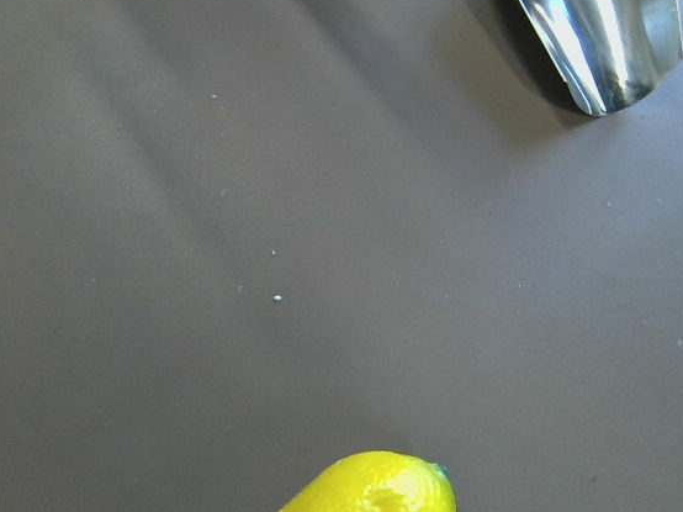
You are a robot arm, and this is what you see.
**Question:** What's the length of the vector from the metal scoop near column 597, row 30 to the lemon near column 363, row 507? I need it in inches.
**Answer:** about 10.6 inches

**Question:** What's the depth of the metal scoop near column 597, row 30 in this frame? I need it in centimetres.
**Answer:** about 30.7 centimetres

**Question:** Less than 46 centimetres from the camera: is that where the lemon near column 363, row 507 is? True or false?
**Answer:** true

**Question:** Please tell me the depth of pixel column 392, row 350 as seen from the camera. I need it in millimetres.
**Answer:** about 279 millimetres

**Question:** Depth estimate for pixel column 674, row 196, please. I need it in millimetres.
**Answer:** about 304 millimetres

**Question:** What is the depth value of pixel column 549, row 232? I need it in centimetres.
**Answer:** about 29.8 centimetres

